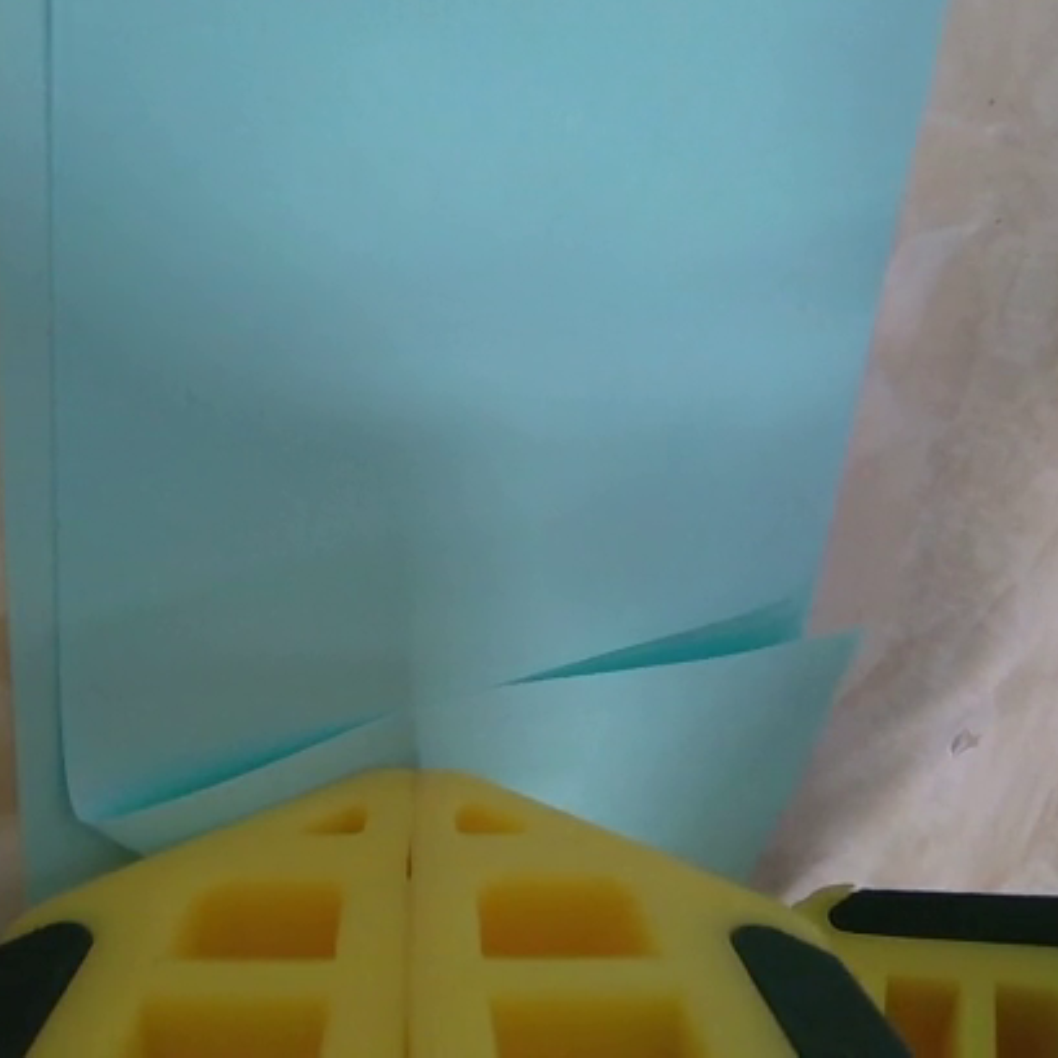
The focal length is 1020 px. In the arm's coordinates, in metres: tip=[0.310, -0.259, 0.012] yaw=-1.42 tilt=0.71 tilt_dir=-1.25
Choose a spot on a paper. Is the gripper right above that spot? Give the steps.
Paper: at (451, 218)
Where the gripper would land: (404, 811)
Offset right in the image ≈ 0.005 m
Offset up in the image ≈ 0.054 m
Image right, in the arm's axes = (cos(yaw), sin(yaw)) = (cos(-1.42), sin(-1.42)) = (0.150, -0.989)
Image up, in the arm's axes = (-sin(yaw), cos(yaw)) = (0.989, 0.150)
Move = offset right × image right + offset up × image up = 0.005 × (0.150, -0.989) + 0.054 × (0.989, 0.150) = (0.054, 0.003) m
Target = tip + move = (0.310, -0.259) + (0.054, 0.003) = (0.364, -0.256) m
Distance to move = √(0.054² + 0.003²) = 0.054 m
Lined up (within 0.02 m)? 0.054 ≥ 0.02, so no
